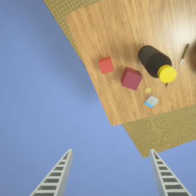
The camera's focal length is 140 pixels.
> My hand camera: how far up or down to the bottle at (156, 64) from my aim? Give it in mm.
29 mm up.
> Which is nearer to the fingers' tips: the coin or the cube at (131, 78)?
The cube.
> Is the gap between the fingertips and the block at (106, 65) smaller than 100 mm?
No.
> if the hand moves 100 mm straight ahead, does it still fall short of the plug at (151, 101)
Yes.
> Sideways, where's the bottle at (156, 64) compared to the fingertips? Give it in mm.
88 mm right.
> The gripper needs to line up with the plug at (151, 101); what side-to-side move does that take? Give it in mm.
128 mm right.
